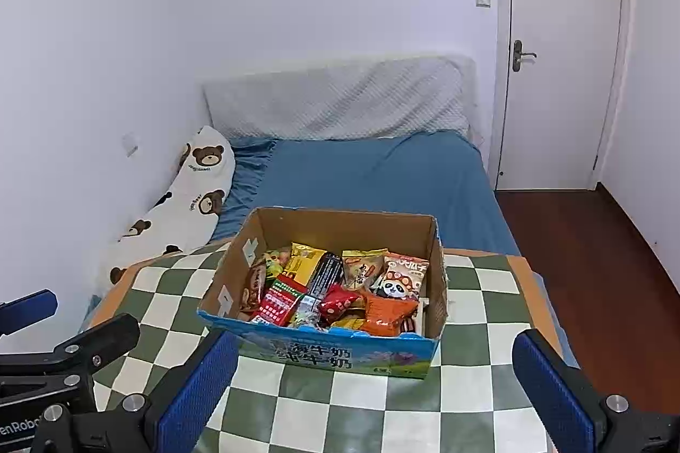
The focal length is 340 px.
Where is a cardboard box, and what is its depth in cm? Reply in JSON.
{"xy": [269, 228], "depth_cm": 66.6}
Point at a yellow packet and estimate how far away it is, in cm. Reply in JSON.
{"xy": [302, 262], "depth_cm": 62.3}
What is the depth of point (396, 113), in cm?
168.7
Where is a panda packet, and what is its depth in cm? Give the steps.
Position in the image: (401, 279)
Edge pixels: (384, 272), (421, 283)
Apparent size = √((421 - 384)² + (283 - 272)²) = 39 px
True size ≈ 6.8 cm
Distance from the camera = focal length · true size / apparent size = 340 · 6.8 / 39 = 59.3 cm
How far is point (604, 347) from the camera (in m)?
1.18
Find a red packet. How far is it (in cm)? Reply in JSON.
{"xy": [284, 294], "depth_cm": 56.3}
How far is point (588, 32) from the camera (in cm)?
133.0
